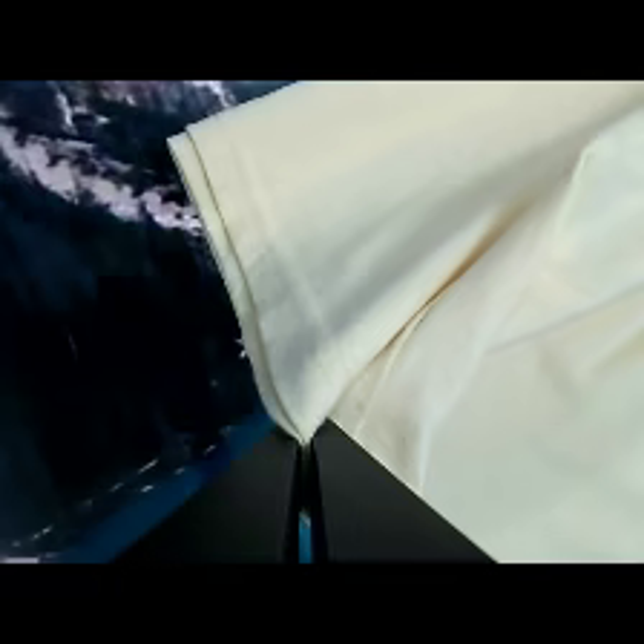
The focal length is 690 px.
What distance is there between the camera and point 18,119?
0.247 m

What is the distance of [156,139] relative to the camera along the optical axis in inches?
10.09

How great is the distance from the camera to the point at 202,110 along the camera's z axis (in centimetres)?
25.7
